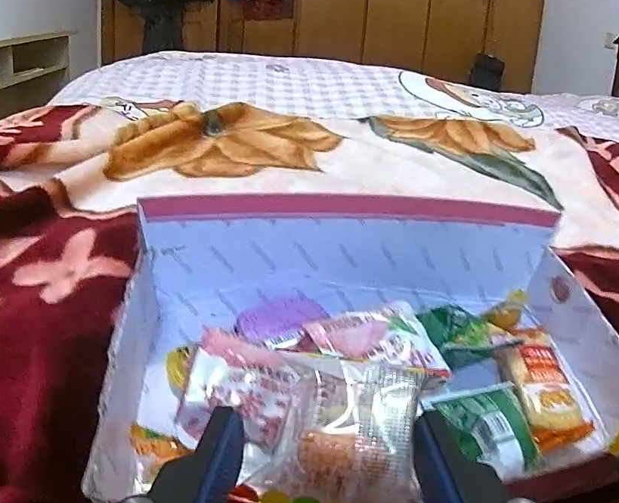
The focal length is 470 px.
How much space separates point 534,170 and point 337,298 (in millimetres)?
506

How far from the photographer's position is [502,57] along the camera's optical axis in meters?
2.726

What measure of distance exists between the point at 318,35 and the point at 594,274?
2640 mm

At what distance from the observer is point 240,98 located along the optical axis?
34.00 inches

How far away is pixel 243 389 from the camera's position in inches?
7.84

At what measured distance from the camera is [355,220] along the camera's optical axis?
0.917 ft

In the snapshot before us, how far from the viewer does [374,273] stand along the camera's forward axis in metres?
0.307

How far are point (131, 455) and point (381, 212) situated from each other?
0.639ft

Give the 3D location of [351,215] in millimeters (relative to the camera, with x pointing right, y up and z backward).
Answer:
(25, 21, -278)

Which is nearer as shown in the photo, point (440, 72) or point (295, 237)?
point (295, 237)

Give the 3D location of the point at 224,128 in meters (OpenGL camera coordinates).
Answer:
(-0.130, 0.189, -0.686)

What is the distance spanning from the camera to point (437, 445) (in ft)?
0.309

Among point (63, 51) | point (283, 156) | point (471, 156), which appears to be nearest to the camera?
point (283, 156)

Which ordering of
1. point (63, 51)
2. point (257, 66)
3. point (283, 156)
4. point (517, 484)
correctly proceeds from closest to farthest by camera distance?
point (517, 484) → point (283, 156) → point (257, 66) → point (63, 51)

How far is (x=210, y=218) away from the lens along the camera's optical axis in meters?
0.268

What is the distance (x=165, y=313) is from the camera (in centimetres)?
30.2

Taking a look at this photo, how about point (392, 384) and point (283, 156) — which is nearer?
point (392, 384)

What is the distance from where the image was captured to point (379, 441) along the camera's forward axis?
3.83 inches

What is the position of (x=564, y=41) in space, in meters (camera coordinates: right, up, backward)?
(1.569, 1.363, -2.382)

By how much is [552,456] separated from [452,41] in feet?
9.774

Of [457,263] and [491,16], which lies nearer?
[457,263]

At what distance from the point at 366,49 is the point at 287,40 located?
19.94 inches

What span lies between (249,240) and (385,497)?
20.4 centimetres
